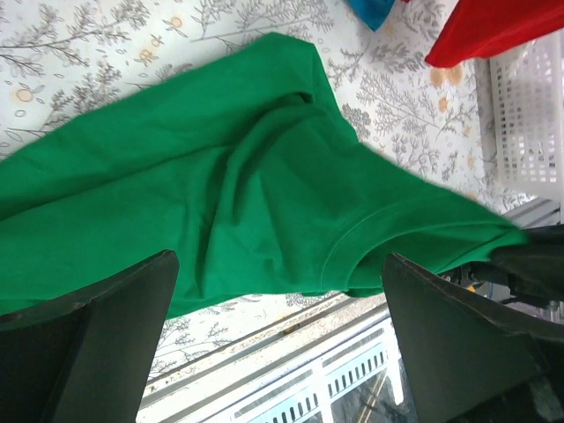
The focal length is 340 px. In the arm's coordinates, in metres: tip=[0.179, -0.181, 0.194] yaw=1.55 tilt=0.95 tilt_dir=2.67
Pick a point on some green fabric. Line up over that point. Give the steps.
Green fabric: pixel (233, 166)
Going straight down, the gripper lands at: (181, 230)
Offset right in the image ≈ 0.043 m
Offset up in the image ≈ 0.053 m
Image right, in the arm's axes = (cos(yaw), sin(yaw)) = (cos(1.55), sin(1.55)) = (0.021, 1.000)
Image up, in the arm's axes = (-sin(yaw), cos(yaw)) = (-1.000, 0.021)
Move = offset right × image right + offset up × image up = 0.043 × (0.021, 1.000) + 0.053 × (-1.000, 0.021) = (-0.052, 0.044) m
Target = tip + move = (0.179, -0.181) + (-0.052, 0.044) = (0.127, -0.137) m
Distance to move = √((-0.052)² + 0.044²) = 0.068 m
Lined up to begin with (within 0.02 m)? 0.068 ≥ 0.02, so no
